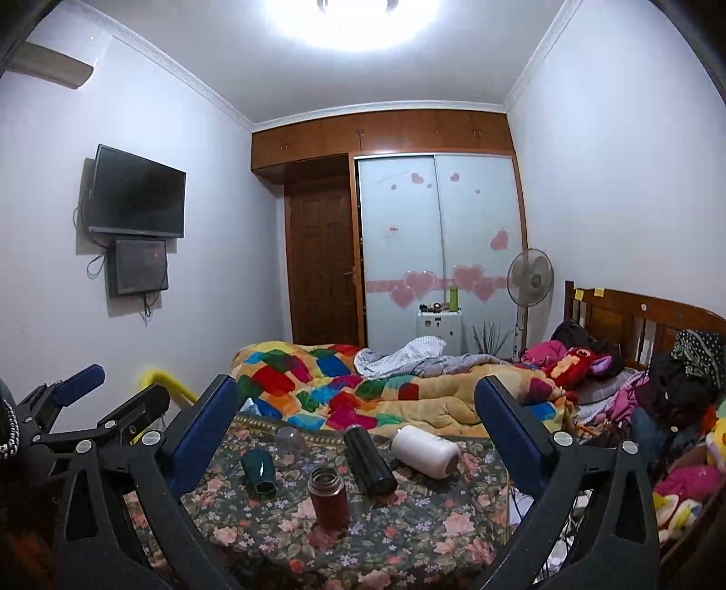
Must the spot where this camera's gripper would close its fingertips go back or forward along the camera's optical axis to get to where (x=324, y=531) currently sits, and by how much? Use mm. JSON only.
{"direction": "forward", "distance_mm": 231}

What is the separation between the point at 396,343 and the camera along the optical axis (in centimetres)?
245.5

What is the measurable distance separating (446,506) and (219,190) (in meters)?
2.39

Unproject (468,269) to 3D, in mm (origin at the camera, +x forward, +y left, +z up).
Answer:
(2274, -980, 266)

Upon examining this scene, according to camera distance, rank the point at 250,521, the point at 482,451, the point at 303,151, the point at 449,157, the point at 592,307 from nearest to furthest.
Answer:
the point at 250,521 < the point at 482,451 < the point at 592,307 < the point at 449,157 < the point at 303,151

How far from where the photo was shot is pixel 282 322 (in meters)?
3.22

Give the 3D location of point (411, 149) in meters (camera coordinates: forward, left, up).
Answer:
(2.205, -0.510, 1.333)

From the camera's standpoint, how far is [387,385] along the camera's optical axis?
3.496 feet

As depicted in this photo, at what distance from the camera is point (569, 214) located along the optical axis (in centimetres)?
136.3

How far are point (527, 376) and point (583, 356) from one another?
384 mm

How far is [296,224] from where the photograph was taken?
10.238ft

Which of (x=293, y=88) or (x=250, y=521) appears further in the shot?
(x=293, y=88)

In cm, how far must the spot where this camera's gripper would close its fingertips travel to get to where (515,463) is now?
8.1

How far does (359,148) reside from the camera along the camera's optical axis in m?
2.28

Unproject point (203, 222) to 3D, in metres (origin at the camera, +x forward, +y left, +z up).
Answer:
(1.805, 1.112, 0.573)

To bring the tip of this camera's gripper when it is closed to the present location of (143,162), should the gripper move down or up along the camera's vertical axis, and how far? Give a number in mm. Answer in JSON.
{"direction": "up", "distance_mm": 786}

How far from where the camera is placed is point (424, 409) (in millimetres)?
872

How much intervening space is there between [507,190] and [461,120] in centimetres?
78.9

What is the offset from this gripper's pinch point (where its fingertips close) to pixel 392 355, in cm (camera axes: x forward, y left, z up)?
(123.8, -18.9, -23.7)

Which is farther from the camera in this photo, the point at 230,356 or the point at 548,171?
the point at 230,356

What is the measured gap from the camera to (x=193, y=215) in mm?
1675

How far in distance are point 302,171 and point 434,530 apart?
3.00 metres

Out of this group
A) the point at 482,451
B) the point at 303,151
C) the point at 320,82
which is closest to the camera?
the point at 482,451

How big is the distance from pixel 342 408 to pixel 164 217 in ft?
4.64

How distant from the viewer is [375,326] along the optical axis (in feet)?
8.15

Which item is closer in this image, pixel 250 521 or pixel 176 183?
pixel 250 521

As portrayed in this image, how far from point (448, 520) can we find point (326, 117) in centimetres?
290.2
